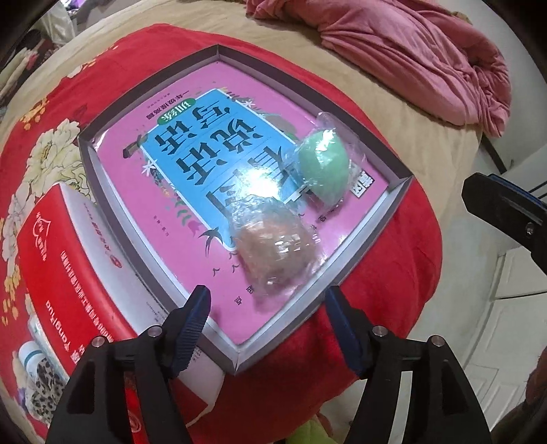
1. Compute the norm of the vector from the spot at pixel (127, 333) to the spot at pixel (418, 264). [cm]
23.8 centimetres
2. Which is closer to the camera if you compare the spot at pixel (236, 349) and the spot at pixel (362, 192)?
The spot at pixel (236, 349)
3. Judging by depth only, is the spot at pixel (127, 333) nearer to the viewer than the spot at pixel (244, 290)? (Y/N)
Y
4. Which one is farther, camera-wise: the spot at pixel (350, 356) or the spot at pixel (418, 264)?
The spot at pixel (418, 264)
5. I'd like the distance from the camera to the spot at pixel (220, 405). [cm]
12.4 centimetres
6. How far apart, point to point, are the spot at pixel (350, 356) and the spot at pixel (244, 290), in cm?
10.4 centimetres
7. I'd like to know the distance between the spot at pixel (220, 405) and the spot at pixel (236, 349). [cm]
5.4 centimetres
